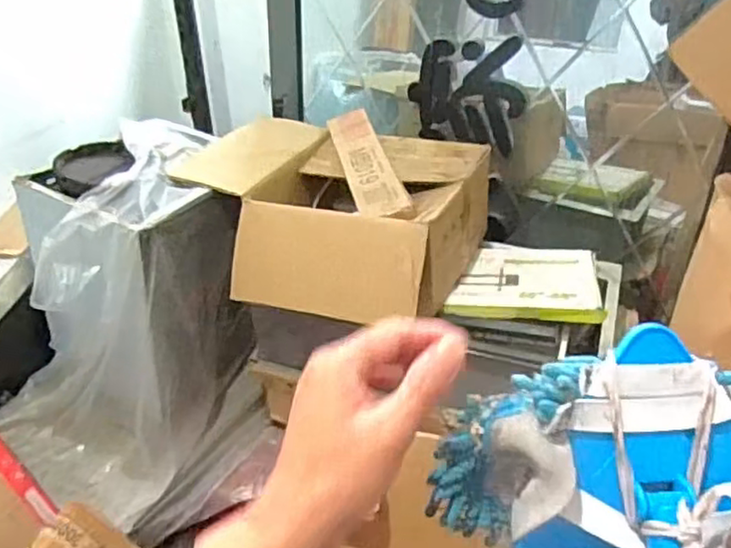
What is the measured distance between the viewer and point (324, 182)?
4.837 ft

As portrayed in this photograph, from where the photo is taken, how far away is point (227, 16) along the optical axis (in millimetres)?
1767

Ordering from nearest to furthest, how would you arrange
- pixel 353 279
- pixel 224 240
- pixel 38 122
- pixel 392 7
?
pixel 353 279, pixel 224 240, pixel 38 122, pixel 392 7

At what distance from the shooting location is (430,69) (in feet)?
5.058

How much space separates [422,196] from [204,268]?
1.466ft

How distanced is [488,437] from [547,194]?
139.8cm

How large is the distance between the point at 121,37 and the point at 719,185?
4.757ft

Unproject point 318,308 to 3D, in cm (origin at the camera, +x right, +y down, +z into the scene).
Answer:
(-8.2, 6.2, 119.6)

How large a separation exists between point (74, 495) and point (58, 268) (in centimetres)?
44.1

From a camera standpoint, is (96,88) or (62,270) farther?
(96,88)

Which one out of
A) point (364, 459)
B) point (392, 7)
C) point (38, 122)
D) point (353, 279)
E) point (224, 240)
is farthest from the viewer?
point (392, 7)

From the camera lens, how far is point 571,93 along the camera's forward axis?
2.511 metres

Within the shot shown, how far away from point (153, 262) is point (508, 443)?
1.020 metres

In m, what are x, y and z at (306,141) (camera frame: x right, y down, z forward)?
(-0.126, -0.285, 1.448)

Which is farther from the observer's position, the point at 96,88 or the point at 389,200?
the point at 96,88

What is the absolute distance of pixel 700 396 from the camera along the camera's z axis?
30.2cm

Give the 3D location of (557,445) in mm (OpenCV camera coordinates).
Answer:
(88, 78, 297)

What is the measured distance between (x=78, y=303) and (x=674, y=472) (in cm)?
112.6

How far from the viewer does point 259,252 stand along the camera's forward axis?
1234mm

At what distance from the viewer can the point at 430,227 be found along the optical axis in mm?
1135

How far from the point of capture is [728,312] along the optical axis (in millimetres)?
945

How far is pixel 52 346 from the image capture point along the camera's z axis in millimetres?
1446

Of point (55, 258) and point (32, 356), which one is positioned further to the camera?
point (32, 356)
